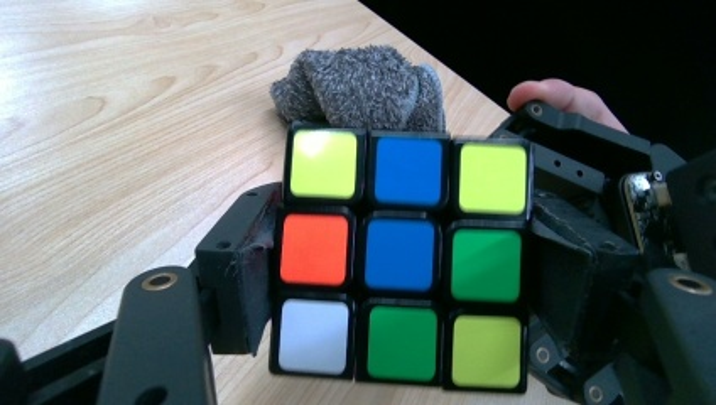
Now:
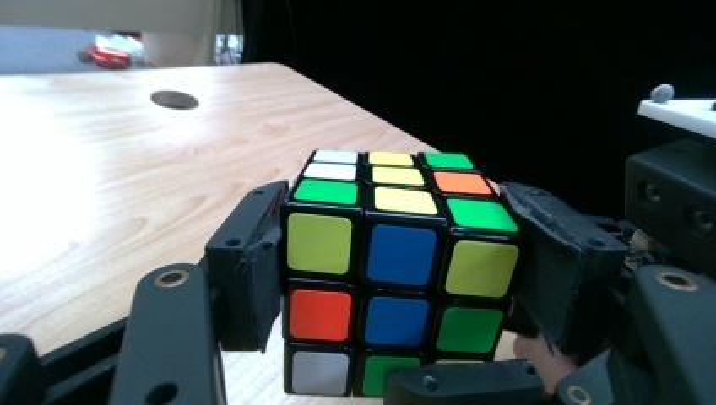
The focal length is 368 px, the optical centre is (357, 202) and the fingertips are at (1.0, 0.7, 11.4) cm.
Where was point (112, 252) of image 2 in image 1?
[68, 135]
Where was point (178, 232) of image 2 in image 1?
[146, 117]
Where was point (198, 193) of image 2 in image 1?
[165, 73]
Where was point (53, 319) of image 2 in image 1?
[10, 208]
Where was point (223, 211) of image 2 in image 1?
[197, 96]
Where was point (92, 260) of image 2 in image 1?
[44, 143]
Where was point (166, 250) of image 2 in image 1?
[135, 138]
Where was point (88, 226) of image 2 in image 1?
[32, 102]
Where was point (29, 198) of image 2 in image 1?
out of view
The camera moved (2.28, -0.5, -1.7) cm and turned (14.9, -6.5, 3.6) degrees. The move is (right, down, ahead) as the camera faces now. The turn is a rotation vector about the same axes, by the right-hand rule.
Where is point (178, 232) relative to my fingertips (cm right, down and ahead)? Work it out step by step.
Same point in image 1: (146, 117)
Lens distortion: small
With the camera's turn undone = (146, 117) rotated by (-14.9, 6.5, -3.6) degrees = (200, 227)
Shift in x = 200 - 178 = 22 px
Pixels from centre = 200 - 357 = -157 px
Depth = (focal length × move right - pixels from centre × move ahead) / shift = (368 × 2.28 - (-157) × (-1.7)) / 22 = (839.04 - 266.9) / 22 = 572.14 / 22 = 26.0 cm
Right of the camera ≈ -12.8 cm
Down from the camera ≈ 2.1 cm
Offset = (right, down, depth) - fingertips = (-12.8, 2.1, 26.0) - (1.0, 0.7, 11.4) = (-13.8, 1.4, 14.6) cm
Between the fingers? no
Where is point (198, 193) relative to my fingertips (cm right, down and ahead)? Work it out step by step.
Same point in image 1: (165, 73)
Lens distortion: small
With the camera's turn undone = (165, 73) rotated by (-14.9, 6.5, -3.6) degrees = (219, 187)
Shift in x = 219 - 198 = 21 px
Pixels from centre = 219 - 357 = -138 px
Depth = (focal length × move right - pixels from centre × move ahead) / shift = (368 × 2.28 - (-138) × (-1.7)) / 21 = (839.04 - 234.6) / 21 = 604.44 / 21 = 28.8 cm
Right of the camera = (x - centre x) × depth / focal length = (198 - 357) × 28.8 / 368 = -12.4 cm
Down from the camera = (y - centre y) × depth / focal length = (193 - 202) × 28.8 / 368 = -0.7 cm
Offset = (right, down, depth) - fingertips = (-12.4, -0.7, 28.8) - (1.0, 0.7, 11.4) = (-13.4, -1.4, 17.4) cm
Between the fingers? no
